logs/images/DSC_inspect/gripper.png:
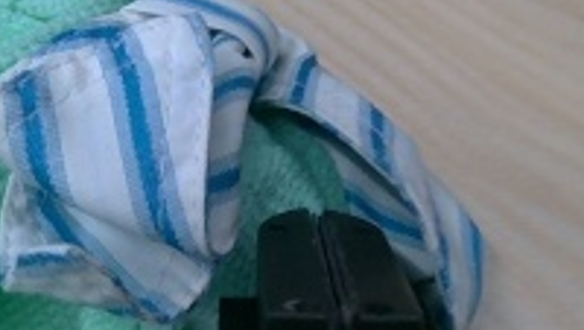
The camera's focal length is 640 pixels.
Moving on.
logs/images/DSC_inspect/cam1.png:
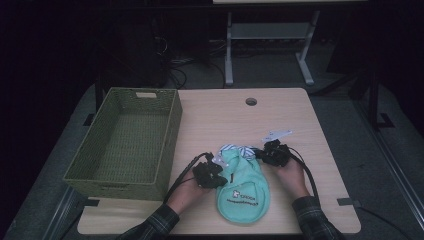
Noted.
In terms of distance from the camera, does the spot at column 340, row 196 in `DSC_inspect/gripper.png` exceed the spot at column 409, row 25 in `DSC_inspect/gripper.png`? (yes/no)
No

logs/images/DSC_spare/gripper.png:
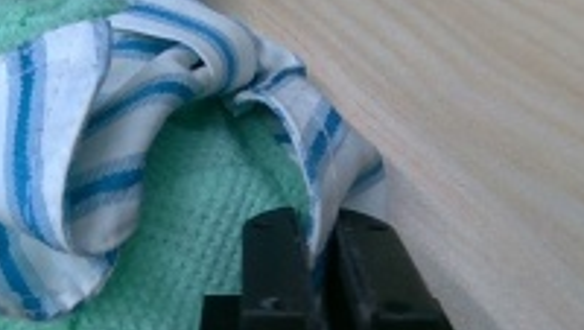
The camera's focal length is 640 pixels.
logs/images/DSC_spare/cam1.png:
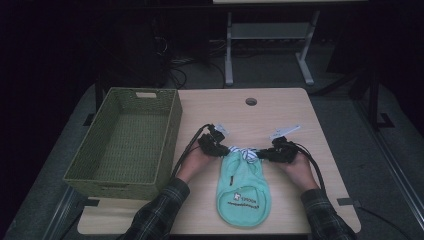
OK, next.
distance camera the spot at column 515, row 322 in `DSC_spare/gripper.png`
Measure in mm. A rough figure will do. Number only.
108

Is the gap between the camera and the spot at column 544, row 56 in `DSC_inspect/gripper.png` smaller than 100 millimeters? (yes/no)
No

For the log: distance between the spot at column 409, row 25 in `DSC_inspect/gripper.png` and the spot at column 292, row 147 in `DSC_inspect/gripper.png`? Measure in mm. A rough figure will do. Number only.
59

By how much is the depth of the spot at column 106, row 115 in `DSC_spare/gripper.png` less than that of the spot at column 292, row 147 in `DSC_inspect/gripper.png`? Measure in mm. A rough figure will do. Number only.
23

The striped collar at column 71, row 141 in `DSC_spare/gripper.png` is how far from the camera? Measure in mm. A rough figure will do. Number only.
72

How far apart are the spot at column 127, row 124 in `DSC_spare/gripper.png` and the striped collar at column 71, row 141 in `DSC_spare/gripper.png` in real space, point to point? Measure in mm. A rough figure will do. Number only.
14

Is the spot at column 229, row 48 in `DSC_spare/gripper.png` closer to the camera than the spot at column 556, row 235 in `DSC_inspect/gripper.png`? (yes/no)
Yes

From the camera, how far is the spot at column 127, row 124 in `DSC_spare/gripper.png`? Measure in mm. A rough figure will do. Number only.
85

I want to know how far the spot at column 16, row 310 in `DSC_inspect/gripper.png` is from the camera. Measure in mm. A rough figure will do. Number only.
88

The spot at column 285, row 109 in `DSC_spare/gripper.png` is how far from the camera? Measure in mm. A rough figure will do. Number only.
98

